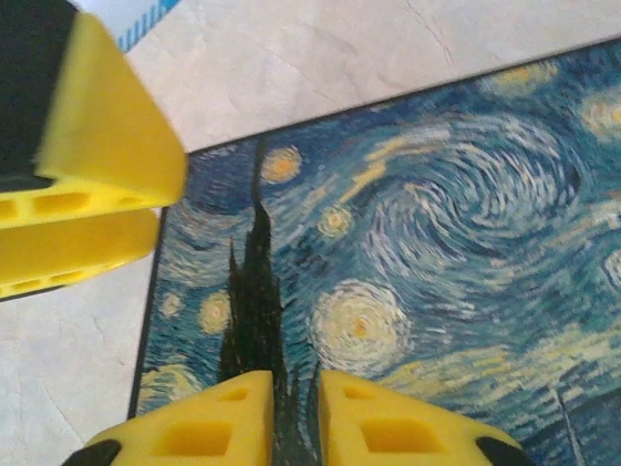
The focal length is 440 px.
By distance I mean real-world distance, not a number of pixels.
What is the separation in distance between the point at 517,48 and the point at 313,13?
6.33 inches

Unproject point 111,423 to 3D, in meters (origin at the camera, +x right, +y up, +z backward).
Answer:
(-0.121, -0.115, -0.256)

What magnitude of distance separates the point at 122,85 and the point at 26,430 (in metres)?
0.291

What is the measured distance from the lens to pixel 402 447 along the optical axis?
73 mm

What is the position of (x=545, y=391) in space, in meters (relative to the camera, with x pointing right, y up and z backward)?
(0.061, -0.041, -0.115)

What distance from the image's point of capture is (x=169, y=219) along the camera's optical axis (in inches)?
7.47

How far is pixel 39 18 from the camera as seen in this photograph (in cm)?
7.6

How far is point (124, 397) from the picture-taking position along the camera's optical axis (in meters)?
0.261

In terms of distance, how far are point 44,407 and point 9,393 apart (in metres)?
0.041

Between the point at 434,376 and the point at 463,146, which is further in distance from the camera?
the point at 463,146

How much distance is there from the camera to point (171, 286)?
0.174 m

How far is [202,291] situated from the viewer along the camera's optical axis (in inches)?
6.60

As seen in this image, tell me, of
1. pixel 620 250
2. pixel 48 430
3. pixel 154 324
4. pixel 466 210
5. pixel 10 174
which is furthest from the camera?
pixel 48 430

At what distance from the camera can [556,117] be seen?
145mm

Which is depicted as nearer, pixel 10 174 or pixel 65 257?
pixel 10 174

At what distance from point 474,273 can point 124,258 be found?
11.0cm

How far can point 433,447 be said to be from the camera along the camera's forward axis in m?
0.066

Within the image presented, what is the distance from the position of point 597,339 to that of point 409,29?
24.9 cm

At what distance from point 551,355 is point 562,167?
5.8 centimetres

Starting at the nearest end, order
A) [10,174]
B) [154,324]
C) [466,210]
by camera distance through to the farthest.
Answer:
[10,174], [466,210], [154,324]

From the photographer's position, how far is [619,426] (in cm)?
10.7

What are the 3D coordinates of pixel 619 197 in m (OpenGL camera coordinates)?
(0.088, 0.010, -0.128)

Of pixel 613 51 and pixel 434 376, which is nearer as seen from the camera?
pixel 434 376
